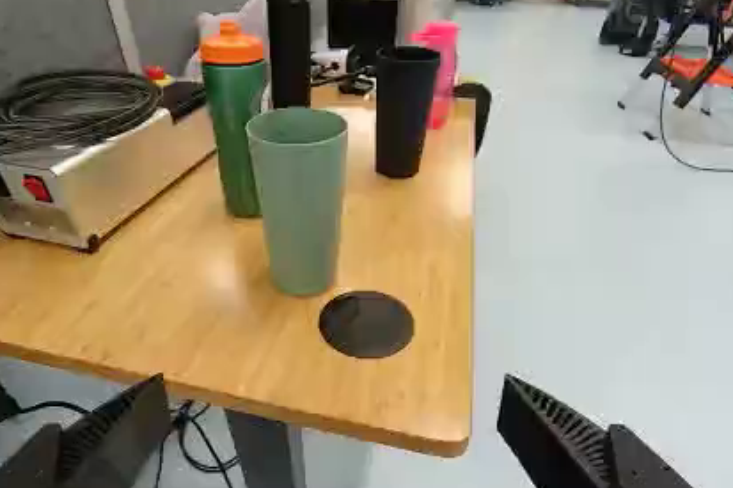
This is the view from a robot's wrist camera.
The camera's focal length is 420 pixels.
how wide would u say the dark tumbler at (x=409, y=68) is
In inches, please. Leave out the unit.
3

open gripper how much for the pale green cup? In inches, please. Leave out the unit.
3

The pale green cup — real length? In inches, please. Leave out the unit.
7

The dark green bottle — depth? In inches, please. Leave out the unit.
17

